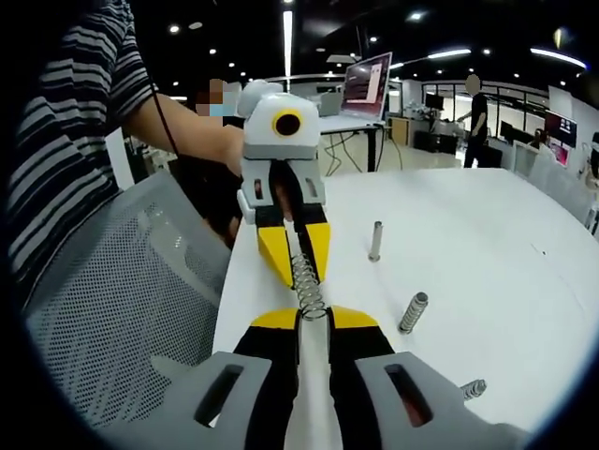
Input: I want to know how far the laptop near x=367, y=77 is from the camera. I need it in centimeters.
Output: Roughly 54 centimeters
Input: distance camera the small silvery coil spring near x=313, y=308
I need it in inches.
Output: Roughly 5 inches
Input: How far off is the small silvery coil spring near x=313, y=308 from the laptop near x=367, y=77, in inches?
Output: Roughly 29 inches
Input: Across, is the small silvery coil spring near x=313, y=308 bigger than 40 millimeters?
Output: No
